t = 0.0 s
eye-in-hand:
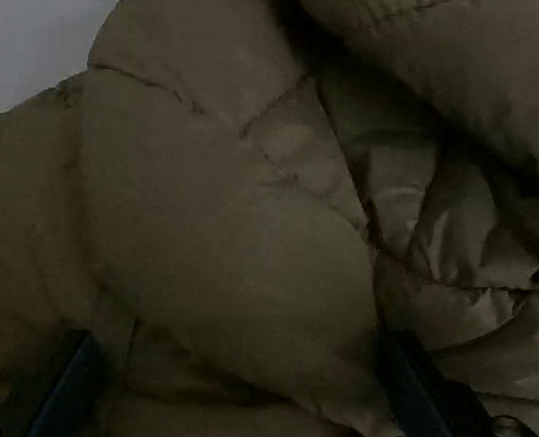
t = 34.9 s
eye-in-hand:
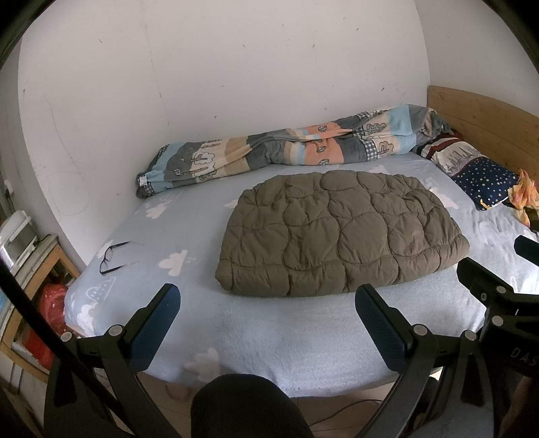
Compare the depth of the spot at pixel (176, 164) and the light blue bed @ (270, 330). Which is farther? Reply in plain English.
The spot at pixel (176, 164) lies farther out.
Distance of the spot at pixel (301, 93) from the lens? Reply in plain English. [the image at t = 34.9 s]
About 1126 mm from the camera.
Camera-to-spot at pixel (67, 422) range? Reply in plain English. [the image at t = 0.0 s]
It's 80 mm away.
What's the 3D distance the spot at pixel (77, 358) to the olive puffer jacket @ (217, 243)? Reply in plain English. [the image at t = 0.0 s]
Around 42 mm, point to point.
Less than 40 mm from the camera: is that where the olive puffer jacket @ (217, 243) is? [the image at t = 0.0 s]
no
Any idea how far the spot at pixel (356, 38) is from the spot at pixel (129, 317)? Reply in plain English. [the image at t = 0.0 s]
Around 94 mm, point to point.
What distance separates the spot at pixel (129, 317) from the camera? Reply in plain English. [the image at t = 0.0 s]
It's about 108 mm away.
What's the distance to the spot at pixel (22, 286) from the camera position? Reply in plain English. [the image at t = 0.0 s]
Its depth is about 108 mm.
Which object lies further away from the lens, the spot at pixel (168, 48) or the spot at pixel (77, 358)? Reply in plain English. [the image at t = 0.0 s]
That's the spot at pixel (168, 48).
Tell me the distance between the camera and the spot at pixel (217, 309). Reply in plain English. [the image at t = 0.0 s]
About 98 mm from the camera.
